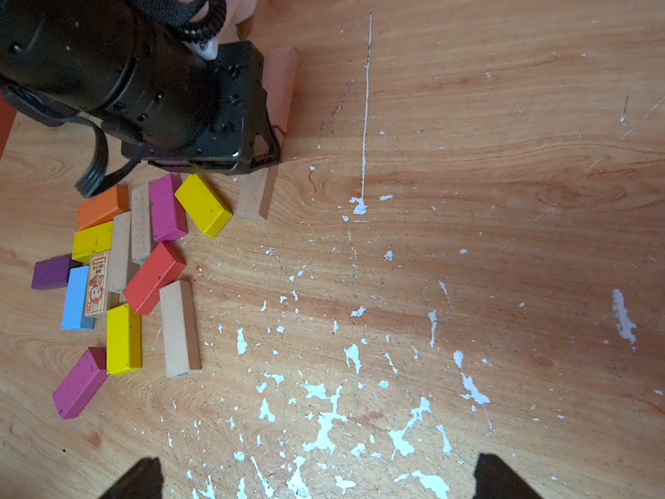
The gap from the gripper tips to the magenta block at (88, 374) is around 33 centimeters.
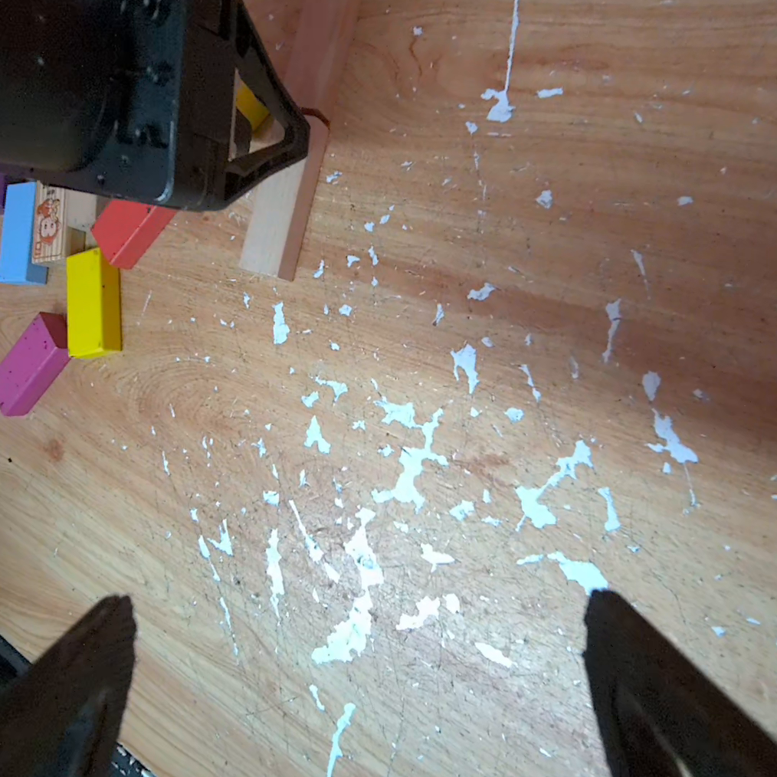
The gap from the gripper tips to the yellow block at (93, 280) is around 27 centimeters.
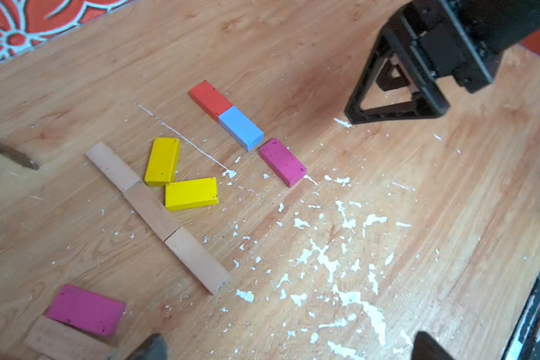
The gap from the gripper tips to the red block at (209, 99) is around 36 centimeters.
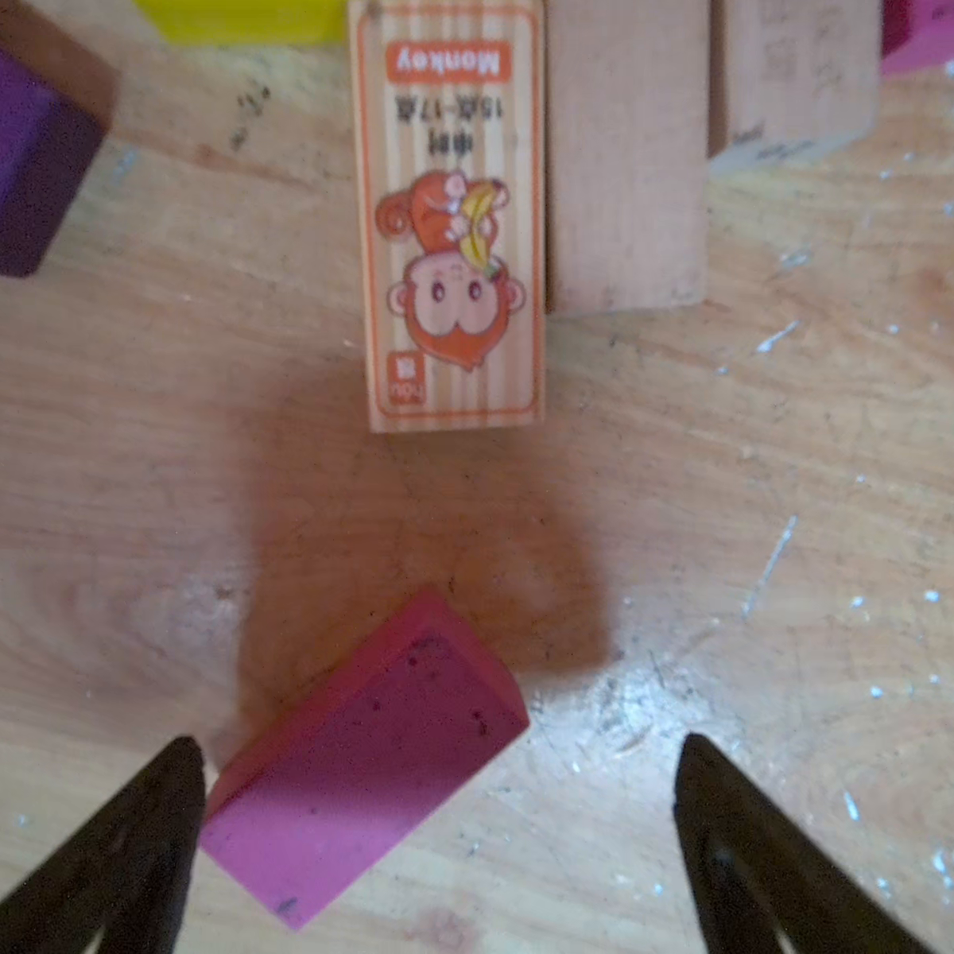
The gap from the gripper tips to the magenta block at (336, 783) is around 2 centimeters.
